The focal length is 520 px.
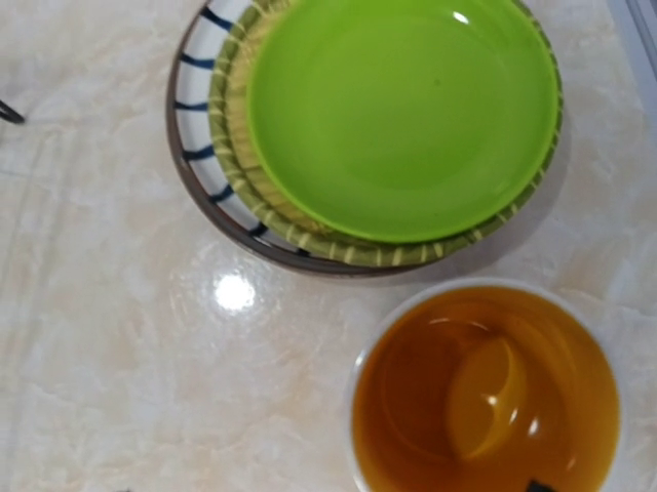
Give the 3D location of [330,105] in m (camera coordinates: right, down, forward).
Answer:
(0.003, -0.071, 0.257)

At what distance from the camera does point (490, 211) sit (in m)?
0.224

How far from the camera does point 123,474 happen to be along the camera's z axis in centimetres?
27.7

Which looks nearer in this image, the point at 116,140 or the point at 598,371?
the point at 598,371

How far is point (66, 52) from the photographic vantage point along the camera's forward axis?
1.091 feet

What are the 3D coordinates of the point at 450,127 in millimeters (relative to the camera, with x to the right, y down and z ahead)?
(61, -58, 247)

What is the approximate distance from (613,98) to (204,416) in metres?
0.297

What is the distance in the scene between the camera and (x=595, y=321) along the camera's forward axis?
259 millimetres

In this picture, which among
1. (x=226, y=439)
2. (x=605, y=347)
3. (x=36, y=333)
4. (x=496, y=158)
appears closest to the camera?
(x=605, y=347)

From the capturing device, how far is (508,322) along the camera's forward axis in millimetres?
220

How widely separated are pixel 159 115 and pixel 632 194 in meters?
0.284

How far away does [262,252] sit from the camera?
25.9cm

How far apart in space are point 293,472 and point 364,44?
0.228 metres

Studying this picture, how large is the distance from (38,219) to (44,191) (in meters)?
0.019

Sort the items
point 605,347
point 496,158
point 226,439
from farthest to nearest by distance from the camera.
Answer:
point 226,439 → point 496,158 → point 605,347

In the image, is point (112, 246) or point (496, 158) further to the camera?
point (112, 246)

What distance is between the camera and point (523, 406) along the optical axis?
244 mm

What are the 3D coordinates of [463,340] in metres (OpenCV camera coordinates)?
(0.071, 0.048, 0.257)

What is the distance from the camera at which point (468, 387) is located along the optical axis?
0.835 feet

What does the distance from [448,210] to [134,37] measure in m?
0.240

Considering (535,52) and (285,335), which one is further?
(285,335)

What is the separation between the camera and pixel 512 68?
9.48 inches

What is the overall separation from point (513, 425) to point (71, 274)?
0.266 metres
